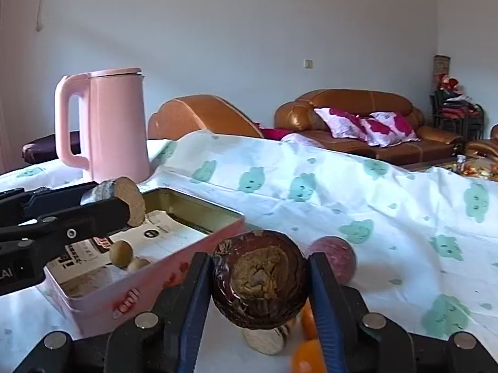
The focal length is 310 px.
Prompt: Toward the dark brown half fruit seen at (260, 287): does the pink kettle go closer to the camera or farther from the camera? Return JSON.
Response: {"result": "closer"}

Prompt: Is the dark brown half fruit seen at (260, 287) narrow enough to fit in a gripper that opens to 80 mm? Return JSON.
Response: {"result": true}

Prompt: To put the dark brown half fruit seen at (260, 287) where the pink kettle is, should it go right or left in the photo? Return JSON.
Response: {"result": "left"}

Prompt: In this photo, would you say the pink kettle is down or up from the dark brown half fruit seen at (260, 287)? Return JSON.
Response: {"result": "up"}

